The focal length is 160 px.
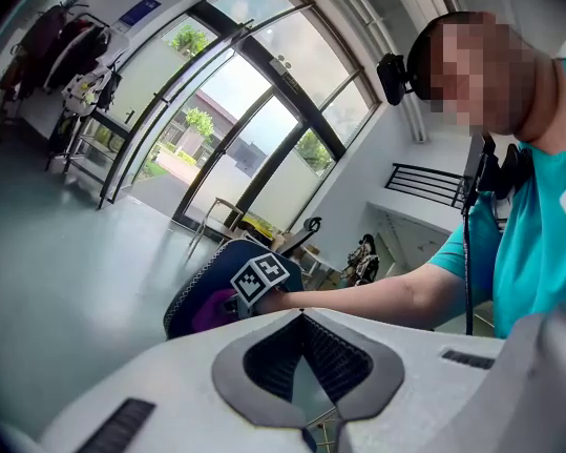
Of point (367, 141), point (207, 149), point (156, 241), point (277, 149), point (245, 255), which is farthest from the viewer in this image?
point (367, 141)

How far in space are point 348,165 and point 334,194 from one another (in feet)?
2.053

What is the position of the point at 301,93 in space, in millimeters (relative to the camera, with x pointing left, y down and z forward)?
(-255, -2123, 2082)

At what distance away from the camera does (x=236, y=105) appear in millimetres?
1945

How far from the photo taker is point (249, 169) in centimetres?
231.2

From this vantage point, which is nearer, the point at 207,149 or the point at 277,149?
the point at 207,149

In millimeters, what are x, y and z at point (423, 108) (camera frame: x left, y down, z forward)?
(-3484, -3071, 2578)

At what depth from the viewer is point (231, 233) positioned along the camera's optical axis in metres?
1.882

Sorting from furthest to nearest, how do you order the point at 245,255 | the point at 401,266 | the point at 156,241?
the point at 401,266, the point at 156,241, the point at 245,255

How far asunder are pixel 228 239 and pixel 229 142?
1.327 metres

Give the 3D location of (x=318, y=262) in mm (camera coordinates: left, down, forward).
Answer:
(-519, 525, 2242)

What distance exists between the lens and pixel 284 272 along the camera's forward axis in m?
0.314

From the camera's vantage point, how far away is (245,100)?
1.956m

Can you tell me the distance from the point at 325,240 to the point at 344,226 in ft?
1.825

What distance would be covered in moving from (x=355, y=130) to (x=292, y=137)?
1.568 meters

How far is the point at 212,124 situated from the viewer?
192.8cm

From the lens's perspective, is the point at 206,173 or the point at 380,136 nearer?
the point at 206,173

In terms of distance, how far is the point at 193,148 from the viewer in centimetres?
194.8

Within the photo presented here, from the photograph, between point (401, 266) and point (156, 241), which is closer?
point (156, 241)

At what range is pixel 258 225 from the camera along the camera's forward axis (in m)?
2.670

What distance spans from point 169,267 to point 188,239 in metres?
0.764

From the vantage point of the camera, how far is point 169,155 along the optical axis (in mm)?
1843

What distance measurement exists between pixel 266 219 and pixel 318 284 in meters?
1.622
